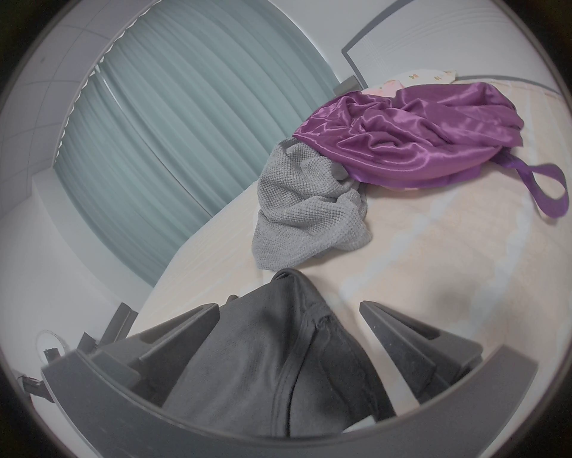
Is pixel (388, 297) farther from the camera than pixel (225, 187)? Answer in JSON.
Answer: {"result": false}
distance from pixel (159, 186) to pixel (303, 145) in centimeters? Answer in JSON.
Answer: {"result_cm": 161.0}
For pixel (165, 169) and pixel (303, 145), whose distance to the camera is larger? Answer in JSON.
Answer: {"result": "pixel (165, 169)"}
